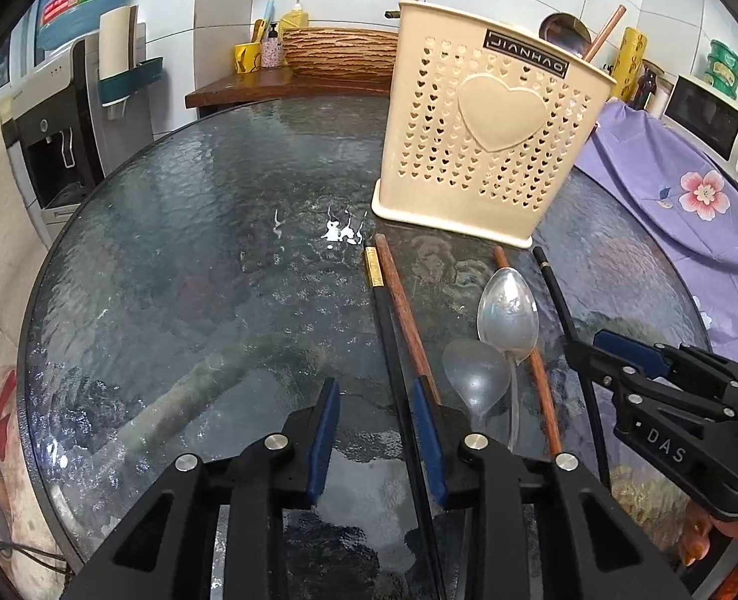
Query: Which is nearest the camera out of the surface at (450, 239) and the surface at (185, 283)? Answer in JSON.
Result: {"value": "surface at (185, 283)"}
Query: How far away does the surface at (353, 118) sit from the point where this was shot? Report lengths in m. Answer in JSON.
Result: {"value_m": 0.388}
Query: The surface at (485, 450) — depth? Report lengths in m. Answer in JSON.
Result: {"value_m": 0.070}
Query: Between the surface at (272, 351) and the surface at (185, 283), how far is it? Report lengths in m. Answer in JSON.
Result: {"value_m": 0.077}
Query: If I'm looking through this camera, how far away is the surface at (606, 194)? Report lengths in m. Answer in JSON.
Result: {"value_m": 0.395}
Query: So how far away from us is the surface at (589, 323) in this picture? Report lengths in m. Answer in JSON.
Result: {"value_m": 0.182}
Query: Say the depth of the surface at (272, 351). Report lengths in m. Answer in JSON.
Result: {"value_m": 0.142}
